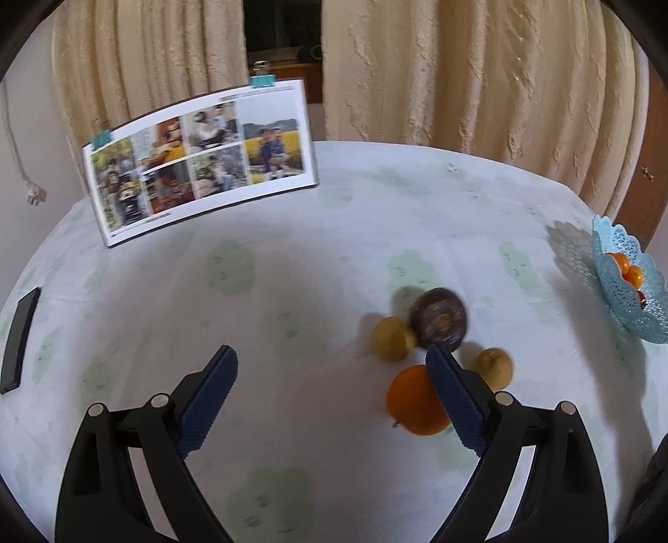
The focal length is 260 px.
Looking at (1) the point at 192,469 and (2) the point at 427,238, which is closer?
(1) the point at 192,469

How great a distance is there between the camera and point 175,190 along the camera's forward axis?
25.3 centimetres

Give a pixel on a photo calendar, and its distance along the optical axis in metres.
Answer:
[200,163], 0.251 metres

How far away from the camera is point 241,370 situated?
14.8 centimetres

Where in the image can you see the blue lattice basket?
(626, 284)

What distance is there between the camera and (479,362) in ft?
0.443

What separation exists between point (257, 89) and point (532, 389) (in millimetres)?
389

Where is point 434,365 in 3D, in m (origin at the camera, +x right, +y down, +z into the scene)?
(0.046, 0.040, 0.103)

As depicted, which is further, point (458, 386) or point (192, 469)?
point (192, 469)

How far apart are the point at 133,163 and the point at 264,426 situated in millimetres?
309

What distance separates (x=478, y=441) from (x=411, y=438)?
0.071 m

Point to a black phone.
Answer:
(18,338)

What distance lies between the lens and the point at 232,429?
12.1 centimetres

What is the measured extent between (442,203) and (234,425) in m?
0.308

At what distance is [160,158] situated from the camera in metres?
0.228

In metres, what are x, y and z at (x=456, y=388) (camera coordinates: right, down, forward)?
(0.046, 0.041, 0.080)

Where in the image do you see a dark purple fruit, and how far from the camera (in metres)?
[438,318], 0.148 metres

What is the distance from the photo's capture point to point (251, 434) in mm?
120

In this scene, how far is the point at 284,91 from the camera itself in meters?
0.244

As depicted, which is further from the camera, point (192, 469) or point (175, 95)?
point (175, 95)

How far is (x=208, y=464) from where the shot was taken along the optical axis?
0.104 m
